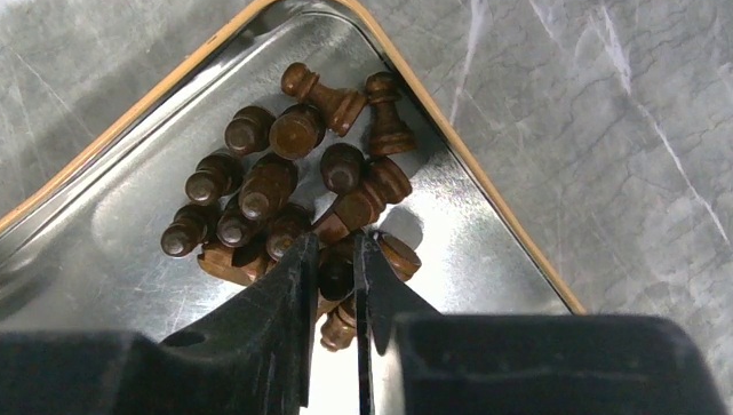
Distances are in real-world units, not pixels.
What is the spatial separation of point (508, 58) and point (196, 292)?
0.145 m

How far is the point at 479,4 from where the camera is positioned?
0.169 meters

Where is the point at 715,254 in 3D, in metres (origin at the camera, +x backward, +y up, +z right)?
(-0.195, -0.018, 0.136)

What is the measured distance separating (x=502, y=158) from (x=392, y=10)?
66 mm

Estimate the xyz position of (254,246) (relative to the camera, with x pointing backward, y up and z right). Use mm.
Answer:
(-168, -13, -38)

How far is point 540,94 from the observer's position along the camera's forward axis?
0.582ft

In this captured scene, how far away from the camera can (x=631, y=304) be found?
0.654ft

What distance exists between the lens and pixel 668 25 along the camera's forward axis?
173 mm

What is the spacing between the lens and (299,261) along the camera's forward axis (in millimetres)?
123

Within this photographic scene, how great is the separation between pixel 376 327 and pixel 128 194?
13.4cm

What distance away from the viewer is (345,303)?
0.178 metres

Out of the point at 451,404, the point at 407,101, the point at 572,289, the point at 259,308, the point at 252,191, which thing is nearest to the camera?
the point at 451,404

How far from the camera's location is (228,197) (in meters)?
0.173

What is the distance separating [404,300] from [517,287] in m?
0.110

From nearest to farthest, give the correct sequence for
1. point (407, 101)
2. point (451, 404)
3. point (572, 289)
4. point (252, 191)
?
point (451, 404) < point (252, 191) < point (407, 101) < point (572, 289)

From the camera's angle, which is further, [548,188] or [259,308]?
[548,188]

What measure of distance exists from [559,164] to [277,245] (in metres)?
0.107

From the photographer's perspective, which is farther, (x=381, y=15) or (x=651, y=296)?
(x=651, y=296)

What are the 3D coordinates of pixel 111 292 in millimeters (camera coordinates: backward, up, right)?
(-190, -32, -98)

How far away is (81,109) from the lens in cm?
17.4

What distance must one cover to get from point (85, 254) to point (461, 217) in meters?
0.142

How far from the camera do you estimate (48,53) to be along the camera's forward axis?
0.555 ft

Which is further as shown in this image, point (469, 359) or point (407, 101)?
point (407, 101)
